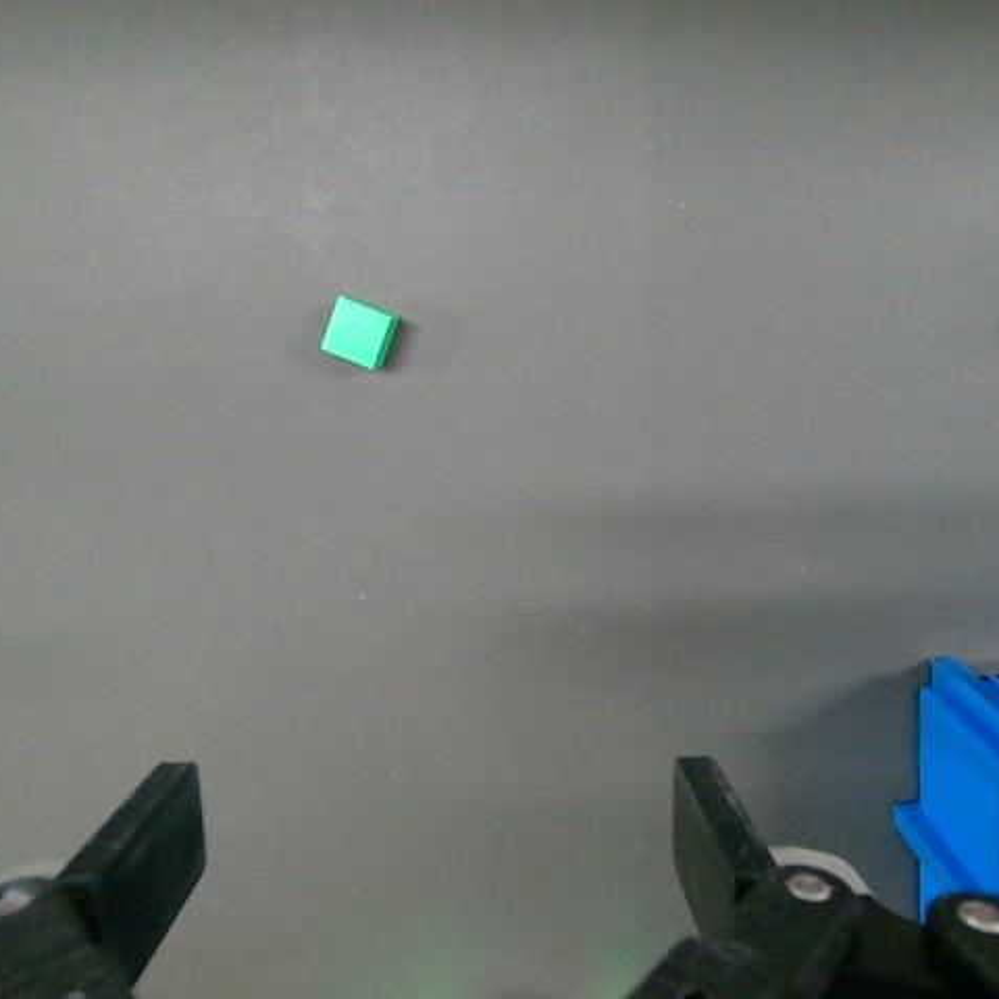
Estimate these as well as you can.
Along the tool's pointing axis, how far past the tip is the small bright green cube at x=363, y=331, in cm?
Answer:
35.1 cm.
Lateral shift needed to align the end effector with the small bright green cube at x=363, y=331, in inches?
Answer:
Left by 2.8 in.
